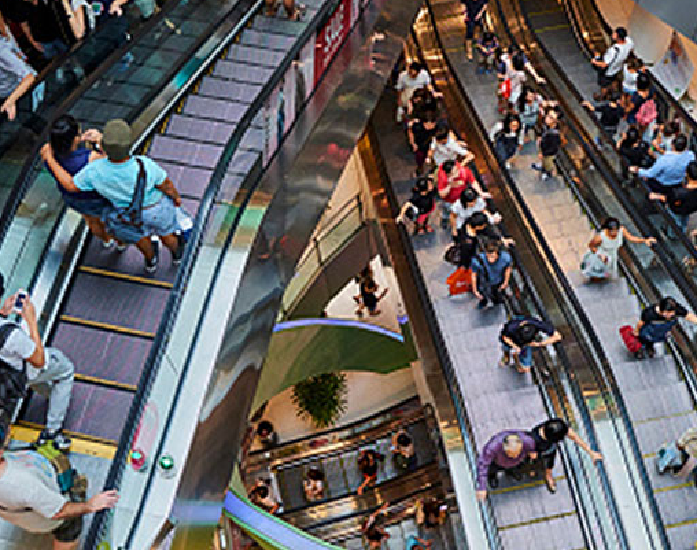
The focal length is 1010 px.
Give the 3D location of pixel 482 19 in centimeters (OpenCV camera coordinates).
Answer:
(199, -379, 1480)

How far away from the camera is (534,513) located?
9555mm

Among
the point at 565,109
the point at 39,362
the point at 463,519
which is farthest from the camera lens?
the point at 565,109

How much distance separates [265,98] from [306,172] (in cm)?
154

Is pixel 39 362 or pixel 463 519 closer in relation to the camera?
pixel 39 362

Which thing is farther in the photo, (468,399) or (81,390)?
(468,399)

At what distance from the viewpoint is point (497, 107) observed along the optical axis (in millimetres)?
14064

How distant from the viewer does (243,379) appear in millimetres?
7849

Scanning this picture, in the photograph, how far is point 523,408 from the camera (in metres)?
10.2

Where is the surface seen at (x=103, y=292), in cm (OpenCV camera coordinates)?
(-173, 12, 720)

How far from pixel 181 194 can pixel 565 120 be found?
6.84 m

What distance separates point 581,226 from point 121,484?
8.02m

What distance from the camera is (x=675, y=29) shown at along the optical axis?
13.5 meters

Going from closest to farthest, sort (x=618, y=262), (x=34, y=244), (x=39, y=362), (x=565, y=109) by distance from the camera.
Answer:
(x=39, y=362)
(x=34, y=244)
(x=618, y=262)
(x=565, y=109)

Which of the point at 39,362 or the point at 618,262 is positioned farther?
the point at 618,262

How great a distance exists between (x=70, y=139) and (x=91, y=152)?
235mm

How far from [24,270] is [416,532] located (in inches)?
308

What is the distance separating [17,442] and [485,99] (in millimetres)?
9515

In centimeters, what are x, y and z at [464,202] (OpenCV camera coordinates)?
(123, -77, 1064)

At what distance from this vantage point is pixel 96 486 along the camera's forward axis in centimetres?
619

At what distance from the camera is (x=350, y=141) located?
10.2 meters

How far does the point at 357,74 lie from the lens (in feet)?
33.4

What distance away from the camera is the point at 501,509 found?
957cm
